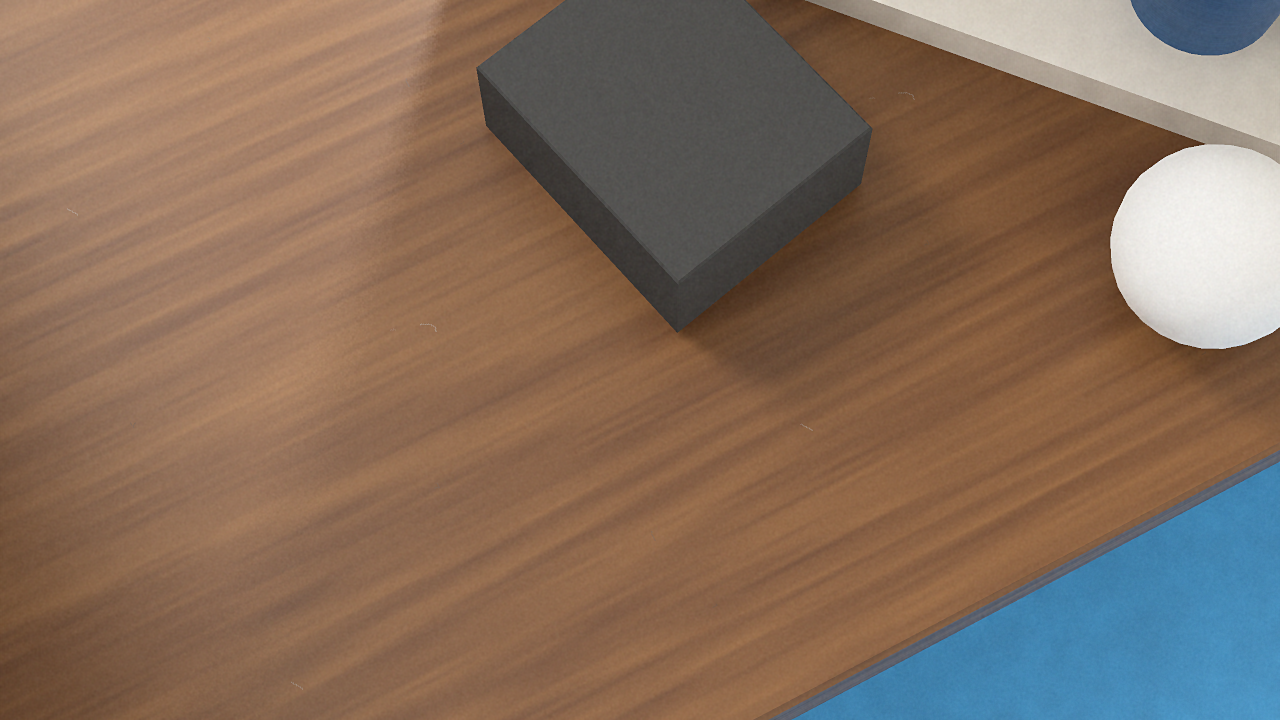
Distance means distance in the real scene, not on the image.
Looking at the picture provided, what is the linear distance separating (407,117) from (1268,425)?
31.3 cm

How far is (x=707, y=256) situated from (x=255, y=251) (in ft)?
0.533

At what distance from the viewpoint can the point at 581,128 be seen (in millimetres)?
719

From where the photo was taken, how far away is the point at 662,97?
2.369 ft

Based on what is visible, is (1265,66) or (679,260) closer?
(679,260)

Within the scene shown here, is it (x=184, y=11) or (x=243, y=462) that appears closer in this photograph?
(x=243, y=462)

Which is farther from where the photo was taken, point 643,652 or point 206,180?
point 206,180

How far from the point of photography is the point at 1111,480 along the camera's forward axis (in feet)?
2.377

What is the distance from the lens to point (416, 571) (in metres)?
0.716

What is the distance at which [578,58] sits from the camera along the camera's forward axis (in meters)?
0.727

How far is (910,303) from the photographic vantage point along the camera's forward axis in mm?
746

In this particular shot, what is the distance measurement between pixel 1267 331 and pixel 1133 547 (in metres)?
0.657

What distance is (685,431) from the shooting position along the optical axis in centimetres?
73.2

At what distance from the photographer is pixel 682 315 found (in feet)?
2.397

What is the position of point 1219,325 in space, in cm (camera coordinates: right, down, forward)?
(18.4, -1.1, 69.6)

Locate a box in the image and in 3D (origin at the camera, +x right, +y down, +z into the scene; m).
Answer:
(674, 138), at (0.011, -0.072, 0.717)

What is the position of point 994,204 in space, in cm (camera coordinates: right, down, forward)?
(12.3, -5.4, 75.8)

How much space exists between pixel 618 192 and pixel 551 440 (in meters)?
0.087
